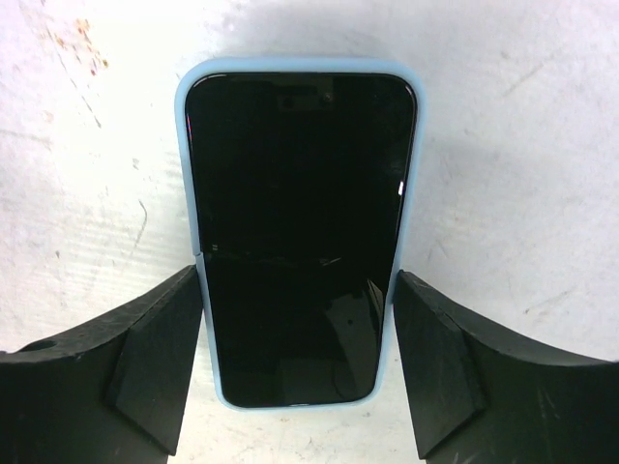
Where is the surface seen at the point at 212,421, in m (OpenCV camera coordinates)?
(-0.050, 0.100, 0.198)

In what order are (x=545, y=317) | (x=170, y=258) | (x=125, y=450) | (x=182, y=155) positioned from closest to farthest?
1. (x=125, y=450)
2. (x=182, y=155)
3. (x=170, y=258)
4. (x=545, y=317)

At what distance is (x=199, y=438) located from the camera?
20.4 centimetres

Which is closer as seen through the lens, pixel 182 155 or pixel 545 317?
pixel 182 155

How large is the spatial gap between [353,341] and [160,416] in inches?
3.11

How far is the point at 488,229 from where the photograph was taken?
0.150 meters

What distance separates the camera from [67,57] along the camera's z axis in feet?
0.386

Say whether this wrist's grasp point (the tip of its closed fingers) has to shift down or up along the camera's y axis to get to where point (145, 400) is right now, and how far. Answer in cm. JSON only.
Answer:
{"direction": "down", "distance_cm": 2.2}

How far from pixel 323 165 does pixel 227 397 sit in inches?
4.36

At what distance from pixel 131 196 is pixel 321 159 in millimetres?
73

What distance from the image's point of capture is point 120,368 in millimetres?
78

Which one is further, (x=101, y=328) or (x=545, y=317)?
(x=545, y=317)

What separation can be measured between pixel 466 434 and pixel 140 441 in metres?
0.074

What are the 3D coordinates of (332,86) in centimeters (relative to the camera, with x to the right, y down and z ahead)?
(0.7, -4.1, 10.7)

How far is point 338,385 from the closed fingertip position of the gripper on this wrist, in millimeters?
54

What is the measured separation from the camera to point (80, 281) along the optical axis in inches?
6.14

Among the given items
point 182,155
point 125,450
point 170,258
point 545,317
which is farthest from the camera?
point 545,317

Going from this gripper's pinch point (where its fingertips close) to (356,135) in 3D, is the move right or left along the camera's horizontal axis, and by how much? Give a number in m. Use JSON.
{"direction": "right", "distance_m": 0.018}

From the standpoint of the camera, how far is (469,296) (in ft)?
0.542

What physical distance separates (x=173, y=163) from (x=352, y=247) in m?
0.070

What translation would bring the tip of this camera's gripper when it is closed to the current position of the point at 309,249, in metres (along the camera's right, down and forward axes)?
(0.003, -0.012, -0.018)

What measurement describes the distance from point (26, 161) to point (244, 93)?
0.283ft

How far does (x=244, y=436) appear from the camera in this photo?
0.205 m

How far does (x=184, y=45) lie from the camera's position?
11.7 cm

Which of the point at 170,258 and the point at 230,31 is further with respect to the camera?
the point at 170,258

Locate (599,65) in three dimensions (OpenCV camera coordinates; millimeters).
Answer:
(95, -54, 123)

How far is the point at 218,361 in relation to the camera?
153 mm
